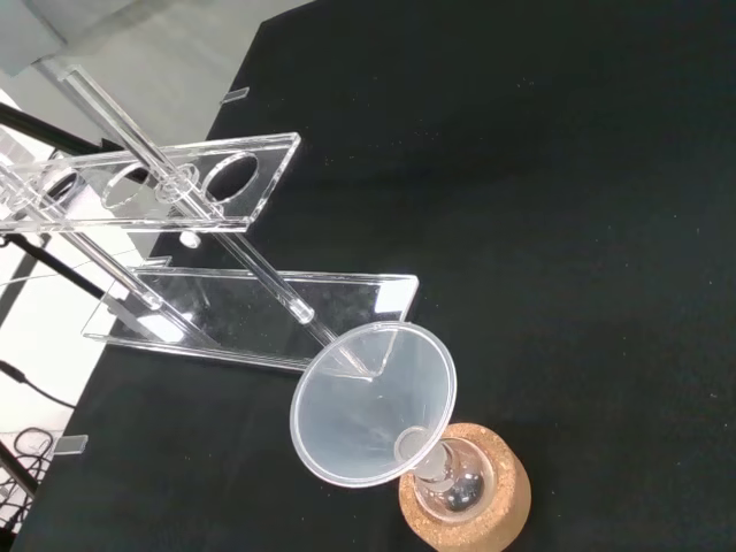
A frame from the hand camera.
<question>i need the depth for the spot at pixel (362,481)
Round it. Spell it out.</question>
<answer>Thirty-four centimetres.</answer>
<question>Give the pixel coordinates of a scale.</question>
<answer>Not in the image.</answer>
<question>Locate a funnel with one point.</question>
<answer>(375,405)</answer>
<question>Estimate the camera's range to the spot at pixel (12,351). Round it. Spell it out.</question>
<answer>One hundred sixty-three centimetres.</answer>
